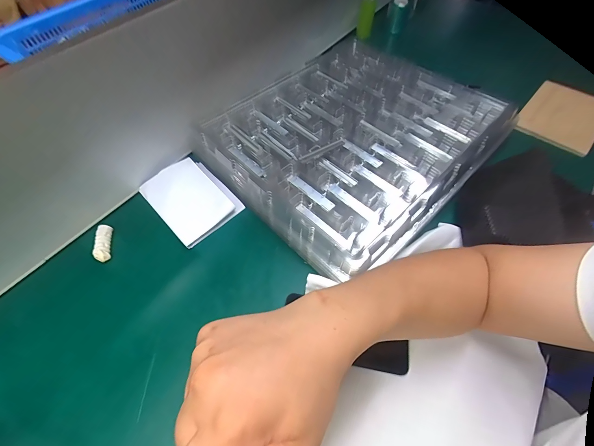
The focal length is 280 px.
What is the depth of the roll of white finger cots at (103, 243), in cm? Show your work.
Endpoints: (104, 224), (101, 262)
Physical span: about 5.7 cm
Span in the image = sqrt((104 - 101)^2 + (262 - 224)^2) = 38 px
Depth = focal length * physical span / span in the image = 280 * 5.7 / 38 = 42.0 cm
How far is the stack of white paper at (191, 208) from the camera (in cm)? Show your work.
Endpoints: (165, 167), (217, 229)
Physical span: about 13.2 cm
Span in the image = sqrt((217 - 165)^2 + (229 - 167)^2) = 81 px
Depth = focal length * physical span / span in the image = 280 * 13.2 / 81 = 45.6 cm
